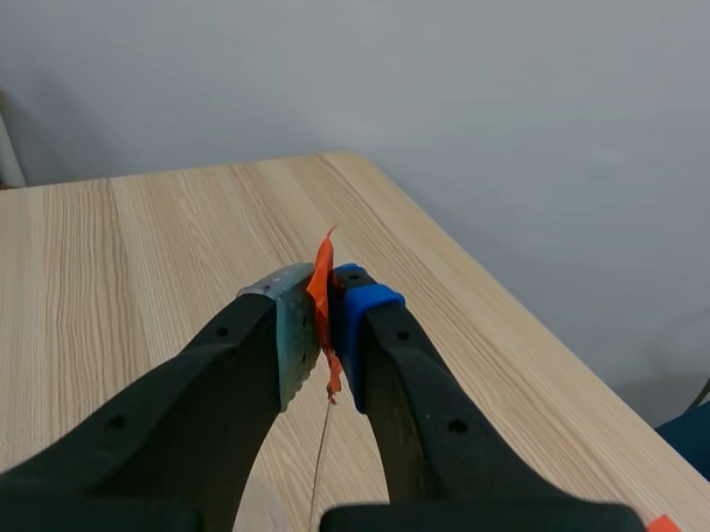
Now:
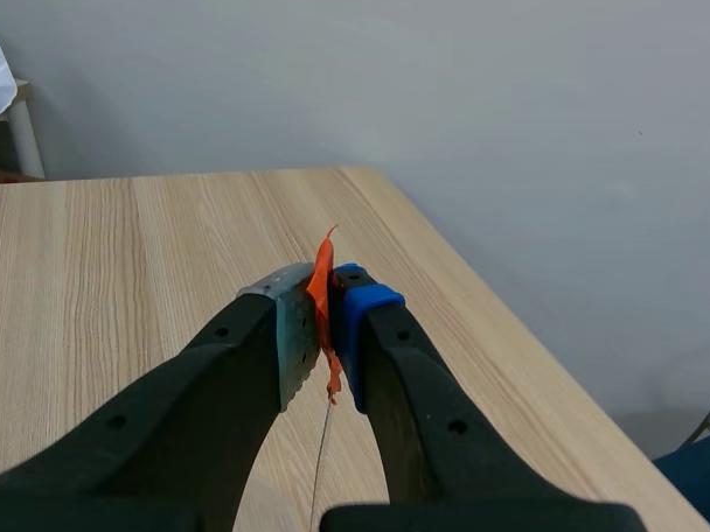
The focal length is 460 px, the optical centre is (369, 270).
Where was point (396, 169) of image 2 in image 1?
[380, 153]
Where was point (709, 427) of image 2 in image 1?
out of view
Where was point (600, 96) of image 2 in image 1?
[581, 63]
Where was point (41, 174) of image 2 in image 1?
[21, 181]
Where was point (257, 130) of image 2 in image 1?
[236, 122]
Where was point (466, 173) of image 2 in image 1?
[451, 152]
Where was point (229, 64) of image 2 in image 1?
[202, 57]
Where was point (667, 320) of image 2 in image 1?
[664, 287]
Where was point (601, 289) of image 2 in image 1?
[596, 261]
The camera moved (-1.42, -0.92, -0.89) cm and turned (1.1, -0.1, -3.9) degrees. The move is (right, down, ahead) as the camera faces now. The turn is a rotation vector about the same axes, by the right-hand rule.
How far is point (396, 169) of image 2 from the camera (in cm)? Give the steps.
In image 1: (380, 153)
Lens distortion: small
Corrected for the turn = (380, 153) rotated by (-1.1, 0.1, 3.9) degrees = (388, 163)
Parallax in x = 388 − 396 = -8 px, too small to triangulate
Depth by eye ≈ 80.7 cm
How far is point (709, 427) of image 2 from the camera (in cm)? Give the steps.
In image 1: out of view, so can't triangulate
Depth by eye ≈ 95.6 cm
